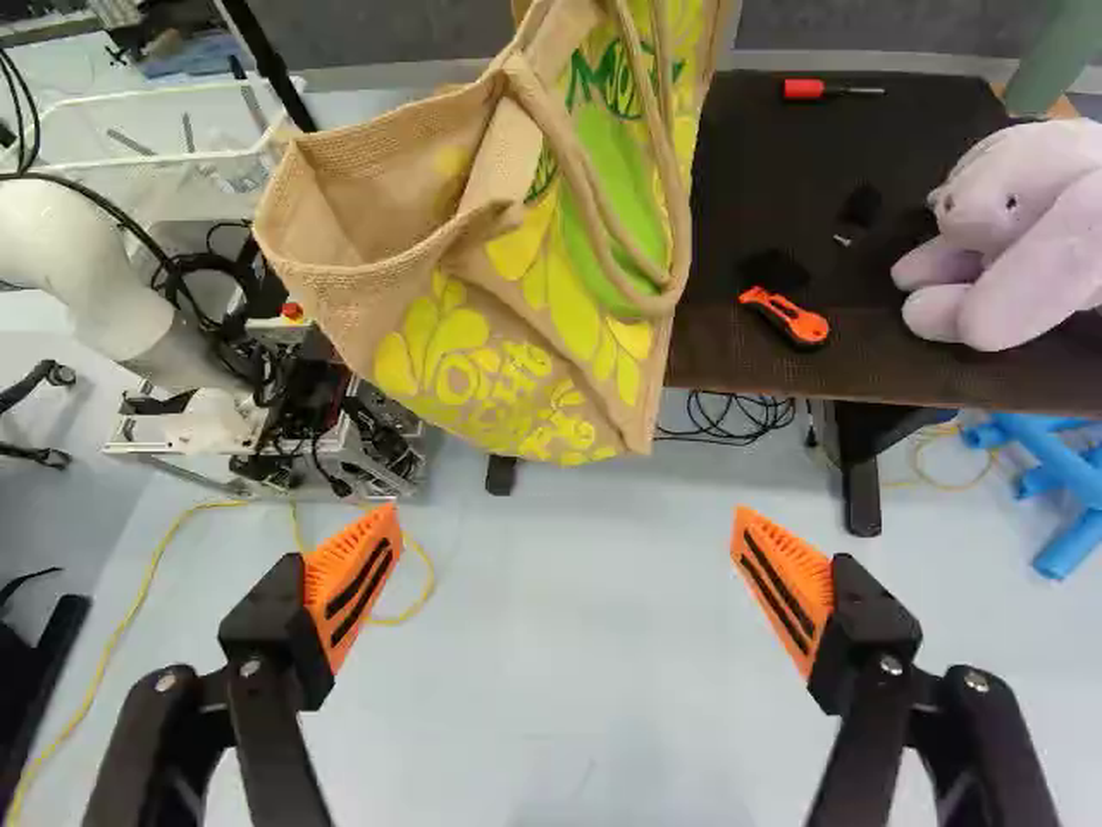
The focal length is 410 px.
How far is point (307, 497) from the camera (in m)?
1.157
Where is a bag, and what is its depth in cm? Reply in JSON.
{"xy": [501, 276], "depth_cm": 26.3}
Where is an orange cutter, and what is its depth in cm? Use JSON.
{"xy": [786, 316], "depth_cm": 46.1}
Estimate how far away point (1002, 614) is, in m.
0.855
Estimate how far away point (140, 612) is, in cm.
106.6
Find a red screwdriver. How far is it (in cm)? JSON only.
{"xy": [830, 88], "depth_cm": 65.1}
